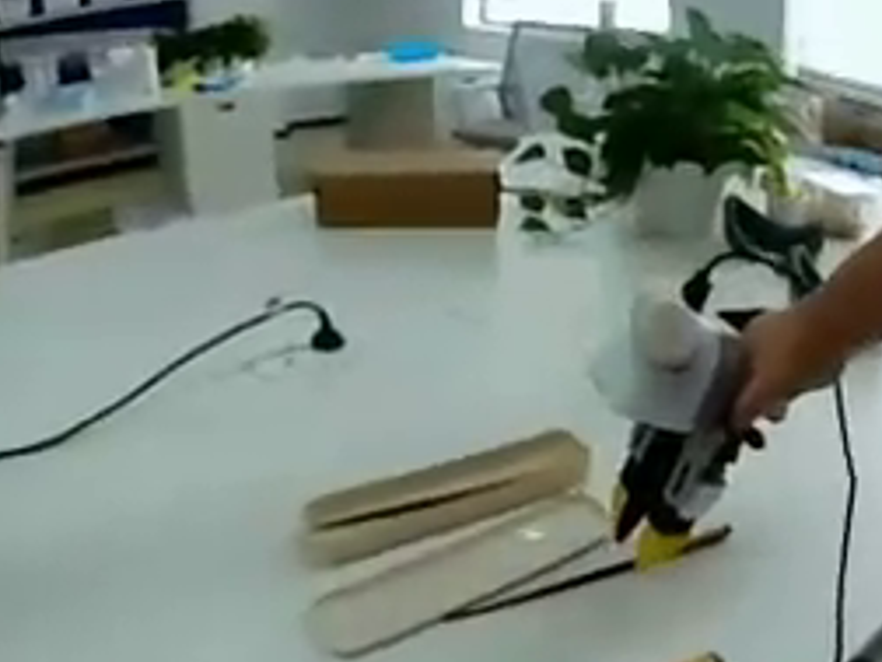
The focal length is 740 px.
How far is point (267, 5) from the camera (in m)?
5.576
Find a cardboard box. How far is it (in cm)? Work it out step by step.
Position in the image: (362, 187)
Endpoints: (313, 187), (498, 187)
Size in the image = 498 - 313 = 185 px
Actual size ≈ 30.0 cm
Depth = focal length * actual size / size in the image = 740 * 30.0 / 185 = 120.0 cm
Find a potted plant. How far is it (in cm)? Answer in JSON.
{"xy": [698, 103], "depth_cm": 103.3}
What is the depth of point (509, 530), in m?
0.546
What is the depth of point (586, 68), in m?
1.126
